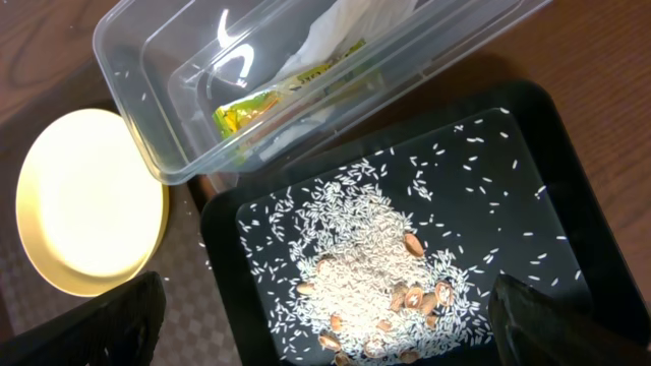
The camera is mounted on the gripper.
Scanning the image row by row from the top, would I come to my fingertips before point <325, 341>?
yes
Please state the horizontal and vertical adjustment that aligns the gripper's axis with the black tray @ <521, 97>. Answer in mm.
right: 135; up: 31
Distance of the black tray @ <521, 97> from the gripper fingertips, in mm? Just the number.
210
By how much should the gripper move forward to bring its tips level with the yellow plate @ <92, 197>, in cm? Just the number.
23.3
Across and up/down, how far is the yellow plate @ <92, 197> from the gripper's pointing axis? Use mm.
left: 244; down: 88
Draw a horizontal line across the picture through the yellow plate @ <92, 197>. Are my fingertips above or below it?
below
